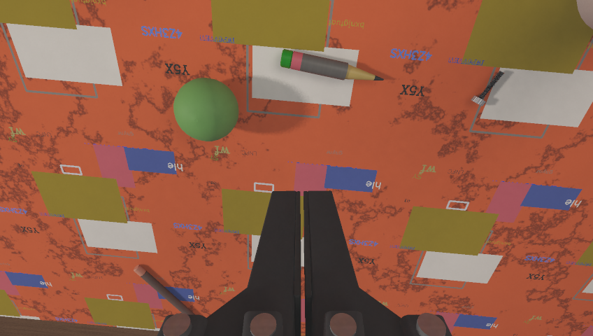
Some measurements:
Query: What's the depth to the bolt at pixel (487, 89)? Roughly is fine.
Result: 262mm
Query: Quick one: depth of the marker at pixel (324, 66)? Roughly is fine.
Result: 252mm
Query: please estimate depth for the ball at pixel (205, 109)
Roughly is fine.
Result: 235mm
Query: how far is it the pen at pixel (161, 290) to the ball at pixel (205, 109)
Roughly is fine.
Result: 313mm
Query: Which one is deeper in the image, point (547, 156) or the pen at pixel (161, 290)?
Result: The pen at pixel (161, 290)
